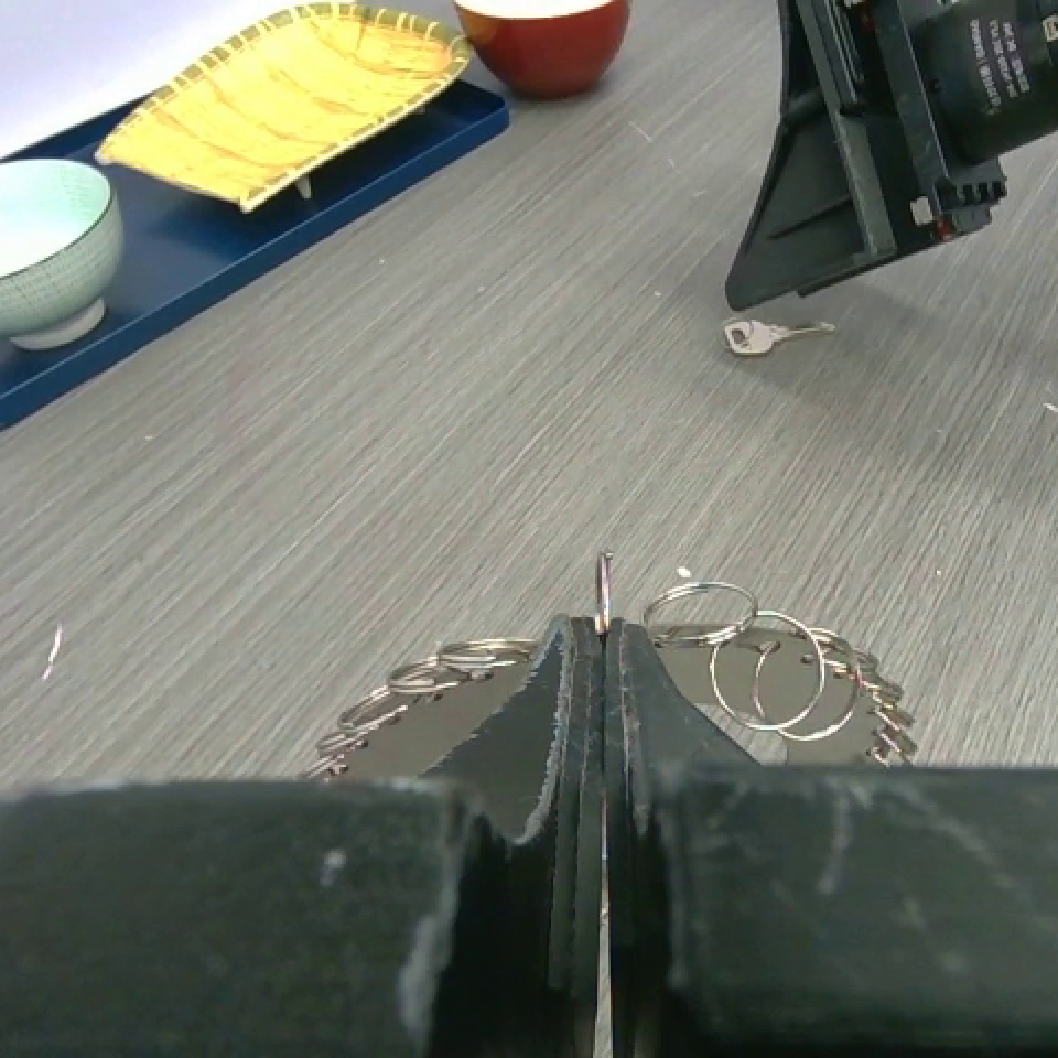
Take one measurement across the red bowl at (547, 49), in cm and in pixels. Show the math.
Real span ~ 8.9 cm
Opposite edges: (474, 49), (618, 49)
Span in pixels = 618 - 474 = 144 px
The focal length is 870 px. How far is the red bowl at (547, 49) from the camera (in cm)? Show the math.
Distance = focal length * real span / span in pixels = 870 * 8.9 / 144 = 53.8 cm
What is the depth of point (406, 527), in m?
0.352
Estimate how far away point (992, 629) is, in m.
0.311
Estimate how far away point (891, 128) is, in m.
0.311
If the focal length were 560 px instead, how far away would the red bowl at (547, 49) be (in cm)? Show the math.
Distance = focal length * real span / span in pixels = 560 * 8.9 / 144 = 34.6 cm
